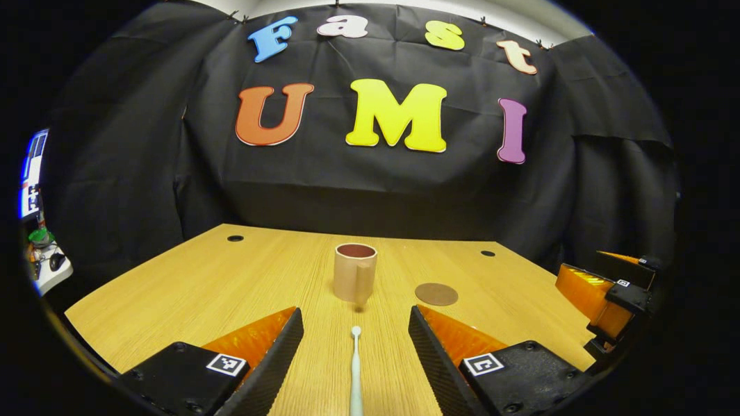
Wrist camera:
- Can you tell how far pixel (312, 212) is from the camera?
- As far as I can tell, pixel (312, 212) is 69.1 centimetres from the camera.
- Now determine: pixel (305, 369) or pixel (285, 83), which is farther from the camera?
- Ranking pixel (305, 369) and pixel (285, 83) by depth, the farther comes out as pixel (285, 83).
- Now determine: pixel (339, 110) or pixel (253, 308), which is farther from the camera?
- Ranking pixel (339, 110) and pixel (253, 308) by depth, the farther comes out as pixel (339, 110).
- How far does pixel (339, 110) sit from pixel (449, 181)?
- The 3D distance between pixel (449, 181) and pixel (339, 110) comes to 45.0 centimetres.
- Quick one: depth of pixel (449, 181)?
- In this image, the depth of pixel (449, 181) is roughly 69.4 centimetres.
- distance camera pixel (230, 130)
- Pixel (230, 130) lies at roughly 64.3 centimetres from the camera.
- Work out how far pixel (285, 83) is from pixel (312, 212).
- The straight-line distance between pixel (285, 83) and pixel (312, 212) is 55.2 centimetres.
- For the log: distance between pixel (305, 369) and pixel (230, 130)?
- The distance separating pixel (305, 369) and pixel (230, 130) is roughly 82.3 centimetres.
